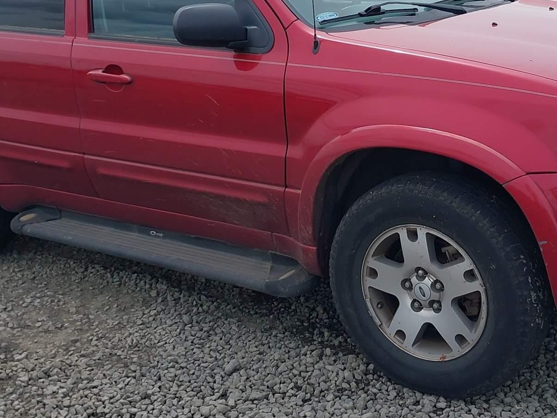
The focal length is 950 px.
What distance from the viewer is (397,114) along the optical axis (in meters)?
3.33

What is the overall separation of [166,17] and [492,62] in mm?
1498

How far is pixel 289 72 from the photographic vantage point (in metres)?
3.60

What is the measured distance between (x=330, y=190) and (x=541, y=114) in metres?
0.92

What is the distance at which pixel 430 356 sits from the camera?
350 cm

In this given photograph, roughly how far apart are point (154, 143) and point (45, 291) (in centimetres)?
119

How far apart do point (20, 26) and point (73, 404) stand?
189cm

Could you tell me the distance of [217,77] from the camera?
12.4 ft

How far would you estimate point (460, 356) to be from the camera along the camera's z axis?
11.2ft

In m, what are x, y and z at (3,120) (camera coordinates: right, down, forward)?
(-1.35, -0.44, 4.66)

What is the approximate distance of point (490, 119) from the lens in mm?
3164

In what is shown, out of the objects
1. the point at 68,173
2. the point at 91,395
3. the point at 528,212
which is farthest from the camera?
the point at 68,173

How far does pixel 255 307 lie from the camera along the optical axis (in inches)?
175

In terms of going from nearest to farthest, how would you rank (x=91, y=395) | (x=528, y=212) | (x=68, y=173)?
(x=528, y=212) < (x=91, y=395) < (x=68, y=173)

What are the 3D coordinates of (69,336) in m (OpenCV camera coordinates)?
(-0.93, 0.56, 4.30)

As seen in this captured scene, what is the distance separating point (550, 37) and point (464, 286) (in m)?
1.02

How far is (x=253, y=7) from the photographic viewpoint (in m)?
3.72

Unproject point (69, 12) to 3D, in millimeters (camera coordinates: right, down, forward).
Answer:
(-960, -904, 4327)

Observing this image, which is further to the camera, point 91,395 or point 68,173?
point 68,173

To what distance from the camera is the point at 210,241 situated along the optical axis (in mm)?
4221

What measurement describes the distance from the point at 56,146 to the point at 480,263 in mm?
2190

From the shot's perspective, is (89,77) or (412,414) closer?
(412,414)
